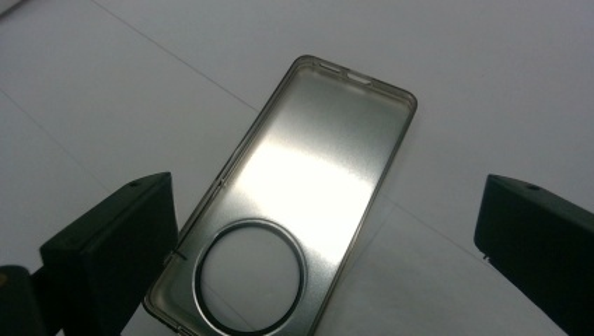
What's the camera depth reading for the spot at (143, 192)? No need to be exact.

~8cm

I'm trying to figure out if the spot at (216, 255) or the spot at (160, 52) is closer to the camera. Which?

The spot at (216, 255)

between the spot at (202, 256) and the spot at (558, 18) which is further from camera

The spot at (558, 18)

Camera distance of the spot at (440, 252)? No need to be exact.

~15cm

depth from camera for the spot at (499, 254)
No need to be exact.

~8cm

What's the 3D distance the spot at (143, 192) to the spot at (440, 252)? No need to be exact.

~14cm

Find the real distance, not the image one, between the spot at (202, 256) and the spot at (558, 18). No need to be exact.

~27cm

